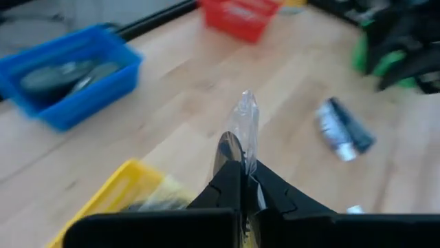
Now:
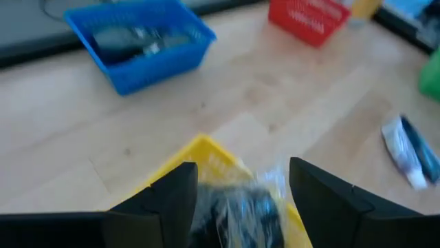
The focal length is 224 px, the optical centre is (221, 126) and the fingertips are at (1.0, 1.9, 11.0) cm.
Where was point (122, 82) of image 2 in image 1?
[56, 121]
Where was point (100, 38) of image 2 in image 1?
[25, 85]
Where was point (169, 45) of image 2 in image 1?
[97, 77]
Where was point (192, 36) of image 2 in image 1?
[121, 61]
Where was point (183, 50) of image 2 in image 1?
[111, 80]
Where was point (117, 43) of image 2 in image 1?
[43, 85]
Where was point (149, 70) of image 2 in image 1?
[82, 104]
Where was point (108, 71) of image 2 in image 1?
[39, 114]
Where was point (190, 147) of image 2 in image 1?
[113, 177]
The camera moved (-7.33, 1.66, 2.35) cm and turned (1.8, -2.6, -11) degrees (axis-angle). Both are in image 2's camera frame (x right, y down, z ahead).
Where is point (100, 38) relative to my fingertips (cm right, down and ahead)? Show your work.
Match in image 1: (25, 85)
Lens distortion: small
With the camera's turn undone = (25, 85) rotated by (-1.8, 2.6, 11) degrees = (54, 60)
Disparity in x = 54 - 100 = -46 px
Pixels from centre = 54 - 221 = -167 px
Depth = (focal length * move right - pixels from centre * move ahead) / disparity = (224 * (-7.33) - (-167) * 2.35) / (-46) = (-1641.92 - (-392.45)) / (-46) = -1249.47 / (-46) = 27.2 cm
Right of the camera ≈ -15.0 cm
Down from the camera ≈ -10.7 cm
Offset = (right, down, depth) - fingertips = (-15.0, -10.7, 27.2) - (1.0, 1.9, 11.0) = (-16.0, -12.6, 16.2) cm
Between the fingers? no
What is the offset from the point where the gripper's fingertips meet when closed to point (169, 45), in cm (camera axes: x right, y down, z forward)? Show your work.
Match in image 1: (97, 77)
Lens distortion: small
With the camera's turn undone = (97, 77) rotated by (-1.8, 2.6, 11) degrees = (121, 64)
Disparity in x = 121 - 169 = -48 px
Pixels from centre = 121 - 221 = -100 px
Depth = (focal length * move right - pixels from centre * move ahead) / disparity = (224 * (-7.33) - (-100) * 2.35) / (-48) = (-1641.92 - (-235)) / (-48) = -1406.92 / (-48) = 29.3 cm
Right of the camera = (x - centre x) * depth / focal length = (169 - 221) * 29.3 / 224 = -6.8 cm
Down from the camera = (y - centre y) * depth / focal length = (45 - 126) * 29.3 / 224 = -10.6 cm
Offset = (right, down, depth) - fingertips = (-6.8, -10.6, 29.3) - (1.0, 1.9, 11.0) = (-7.8, -12.5, 18.3) cm
Between the fingers? no
